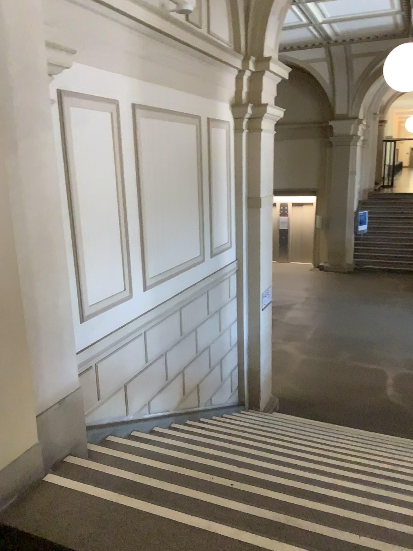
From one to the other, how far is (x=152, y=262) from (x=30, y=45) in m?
2.07

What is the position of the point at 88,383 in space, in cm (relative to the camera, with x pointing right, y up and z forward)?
(-82, -75, 318)

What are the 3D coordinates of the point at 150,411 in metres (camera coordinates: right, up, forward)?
(-0.50, -1.21, 4.07)

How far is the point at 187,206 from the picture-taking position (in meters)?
4.48

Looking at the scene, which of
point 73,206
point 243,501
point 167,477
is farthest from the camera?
point 73,206

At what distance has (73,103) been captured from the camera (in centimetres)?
286

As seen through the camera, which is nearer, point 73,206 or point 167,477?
point 167,477

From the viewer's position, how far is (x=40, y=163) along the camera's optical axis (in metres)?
2.27

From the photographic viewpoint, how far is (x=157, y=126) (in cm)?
388

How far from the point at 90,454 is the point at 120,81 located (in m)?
2.52

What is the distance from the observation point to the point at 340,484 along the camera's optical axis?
284 cm

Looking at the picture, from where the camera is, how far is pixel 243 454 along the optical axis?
3320 mm

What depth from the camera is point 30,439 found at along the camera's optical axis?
2133mm

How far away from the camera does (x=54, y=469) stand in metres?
2.44

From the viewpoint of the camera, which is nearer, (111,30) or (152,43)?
(111,30)

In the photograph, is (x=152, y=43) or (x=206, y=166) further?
(x=206, y=166)

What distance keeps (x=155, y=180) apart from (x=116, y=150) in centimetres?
62

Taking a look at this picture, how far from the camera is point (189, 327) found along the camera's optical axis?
15.5 feet

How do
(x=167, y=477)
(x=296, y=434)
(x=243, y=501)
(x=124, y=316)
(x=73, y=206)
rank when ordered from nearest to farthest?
(x=243, y=501)
(x=167, y=477)
(x=73, y=206)
(x=124, y=316)
(x=296, y=434)

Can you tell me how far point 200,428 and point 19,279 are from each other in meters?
2.53

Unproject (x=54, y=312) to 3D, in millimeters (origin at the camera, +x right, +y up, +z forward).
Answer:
(-816, -203, 2449)

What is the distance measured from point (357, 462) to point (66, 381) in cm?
231

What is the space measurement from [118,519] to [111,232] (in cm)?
198
